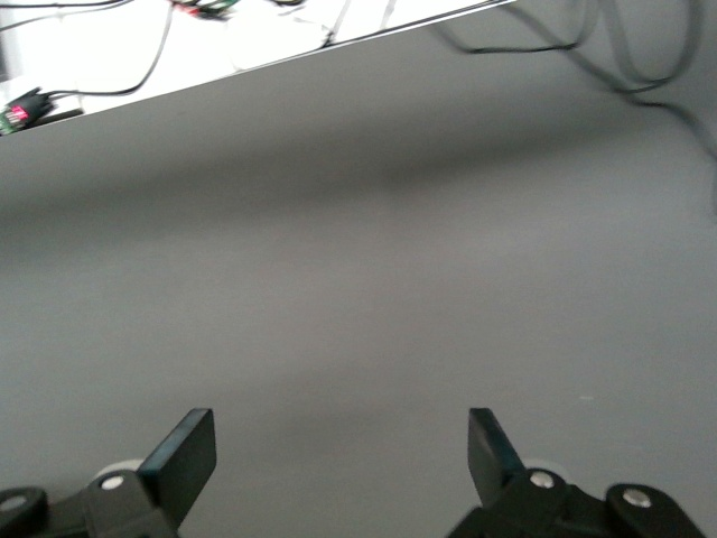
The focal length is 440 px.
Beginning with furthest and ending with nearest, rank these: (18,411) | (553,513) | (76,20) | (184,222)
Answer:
1. (76,20)
2. (18,411)
3. (184,222)
4. (553,513)

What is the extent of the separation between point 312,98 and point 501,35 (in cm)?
25.0

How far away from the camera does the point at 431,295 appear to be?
561 millimetres

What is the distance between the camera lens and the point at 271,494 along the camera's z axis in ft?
1.97

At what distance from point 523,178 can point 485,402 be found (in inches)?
11.47

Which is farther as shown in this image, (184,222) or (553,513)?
(184,222)

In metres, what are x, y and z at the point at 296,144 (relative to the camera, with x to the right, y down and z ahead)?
(-0.086, -0.166, 0.569)

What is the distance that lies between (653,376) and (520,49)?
0.44m

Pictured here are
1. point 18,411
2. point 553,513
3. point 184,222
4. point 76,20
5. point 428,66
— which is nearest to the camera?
point 553,513

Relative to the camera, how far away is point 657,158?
526 mm

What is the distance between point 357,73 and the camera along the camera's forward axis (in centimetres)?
55.6

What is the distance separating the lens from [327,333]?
57.9cm

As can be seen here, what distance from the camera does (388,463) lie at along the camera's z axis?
1.906 feet

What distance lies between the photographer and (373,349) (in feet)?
1.88

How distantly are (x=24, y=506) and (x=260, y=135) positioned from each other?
0.53 m

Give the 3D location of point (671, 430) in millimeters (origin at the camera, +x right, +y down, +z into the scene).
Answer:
(391, 202, 541)

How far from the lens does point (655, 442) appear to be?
54.4cm

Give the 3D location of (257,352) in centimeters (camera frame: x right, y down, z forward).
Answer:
(-14.2, 11.1, 59.1)

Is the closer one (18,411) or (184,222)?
(184,222)

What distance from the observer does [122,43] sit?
26.31 inches

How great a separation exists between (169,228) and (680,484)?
74.6 cm

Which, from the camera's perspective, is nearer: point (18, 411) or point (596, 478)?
point (596, 478)

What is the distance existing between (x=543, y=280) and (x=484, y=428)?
1.502ft
